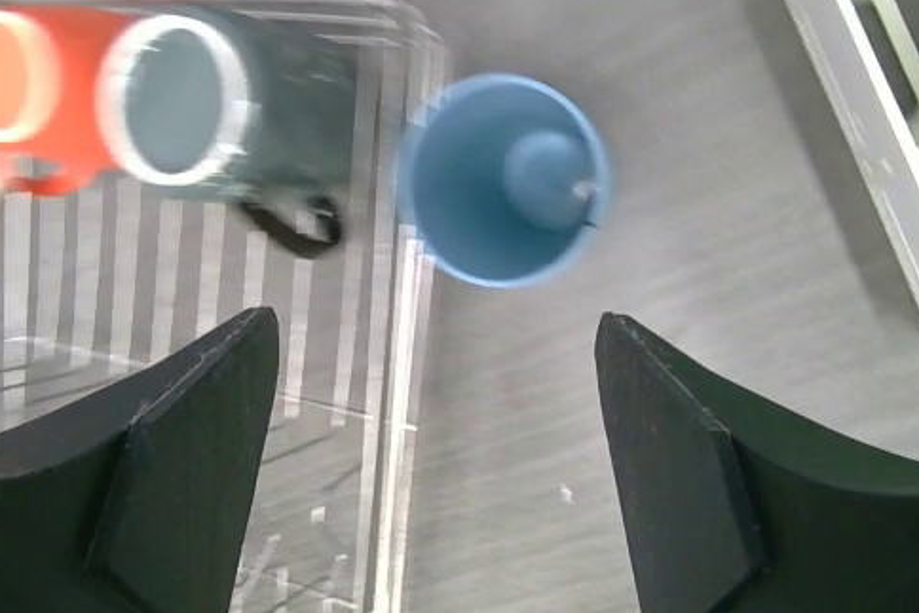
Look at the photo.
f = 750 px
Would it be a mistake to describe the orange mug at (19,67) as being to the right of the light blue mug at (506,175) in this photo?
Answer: yes
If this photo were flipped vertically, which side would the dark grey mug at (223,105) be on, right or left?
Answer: left
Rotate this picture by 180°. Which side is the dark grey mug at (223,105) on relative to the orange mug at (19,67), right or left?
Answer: left
